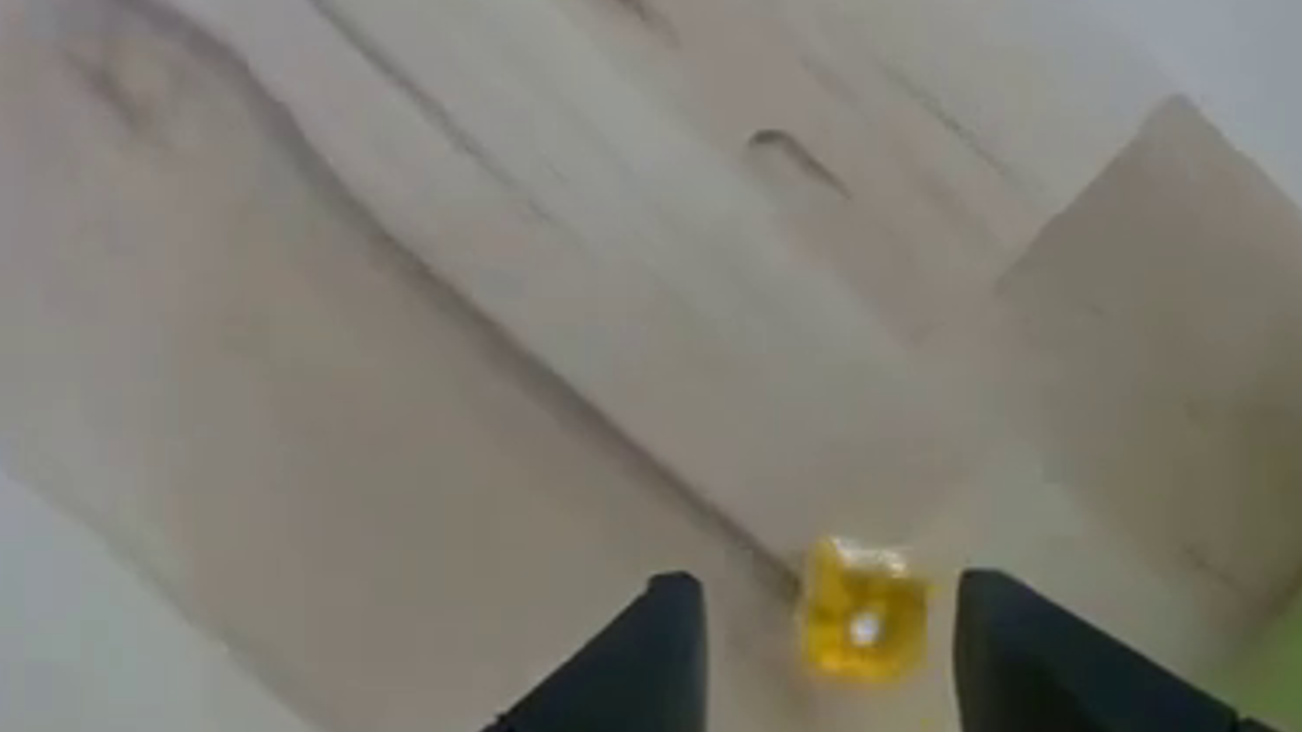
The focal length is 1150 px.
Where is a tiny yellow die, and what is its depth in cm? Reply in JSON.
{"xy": [859, 611], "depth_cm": 14.3}
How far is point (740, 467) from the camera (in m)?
0.142
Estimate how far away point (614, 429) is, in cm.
14.1
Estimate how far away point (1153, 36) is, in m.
0.134
